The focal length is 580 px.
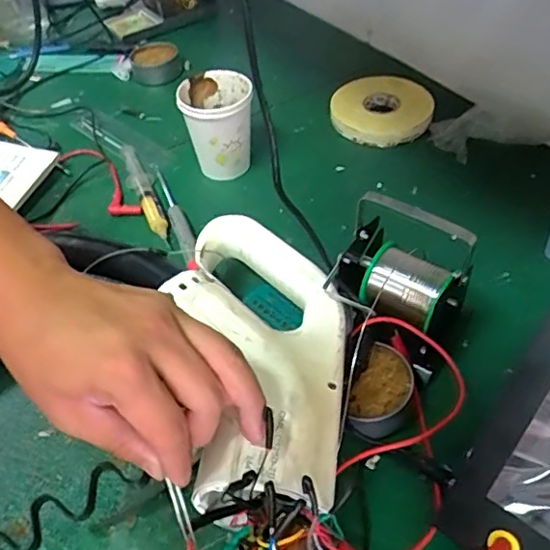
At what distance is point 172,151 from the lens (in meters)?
0.661

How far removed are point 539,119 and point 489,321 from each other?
0.433 meters

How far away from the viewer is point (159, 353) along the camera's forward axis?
11.10 inches

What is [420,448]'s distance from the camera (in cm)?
36.2

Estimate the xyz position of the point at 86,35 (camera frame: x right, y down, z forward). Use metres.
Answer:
(-0.303, -0.385, 0.934)

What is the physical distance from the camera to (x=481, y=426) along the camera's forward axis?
0.334m

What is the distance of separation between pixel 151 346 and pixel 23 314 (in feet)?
0.228

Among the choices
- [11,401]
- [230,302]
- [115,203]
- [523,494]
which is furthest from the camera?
[115,203]

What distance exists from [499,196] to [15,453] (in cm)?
48.8

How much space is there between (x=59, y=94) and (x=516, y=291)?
2.063 feet

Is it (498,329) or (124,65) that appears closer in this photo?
(498,329)

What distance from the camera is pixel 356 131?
0.647 meters

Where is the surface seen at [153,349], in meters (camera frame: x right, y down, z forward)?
(-0.058, 0.036, 0.280)

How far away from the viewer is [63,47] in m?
0.900

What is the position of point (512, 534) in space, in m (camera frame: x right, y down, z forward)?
(0.123, 0.134, 0.301)

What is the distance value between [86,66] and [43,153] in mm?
287

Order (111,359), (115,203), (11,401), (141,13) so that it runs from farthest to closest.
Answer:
(141,13)
(115,203)
(11,401)
(111,359)

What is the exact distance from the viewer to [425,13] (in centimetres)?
61.3

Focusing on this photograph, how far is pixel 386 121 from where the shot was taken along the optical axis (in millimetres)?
650

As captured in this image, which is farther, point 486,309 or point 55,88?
point 55,88

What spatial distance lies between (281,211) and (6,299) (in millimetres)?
325

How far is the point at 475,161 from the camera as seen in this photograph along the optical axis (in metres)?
0.641
